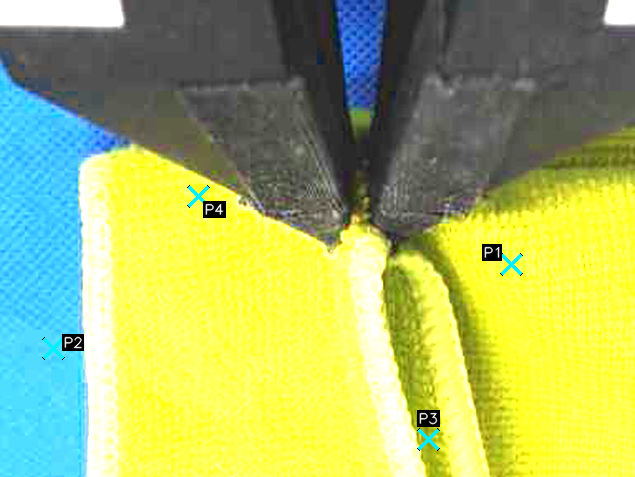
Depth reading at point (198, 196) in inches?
about 6.8 in
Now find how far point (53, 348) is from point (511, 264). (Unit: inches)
about 3.1 in
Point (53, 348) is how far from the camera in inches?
about 7.1 in
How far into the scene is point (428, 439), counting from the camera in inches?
about 6.4 in
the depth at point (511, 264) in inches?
about 6.2 in
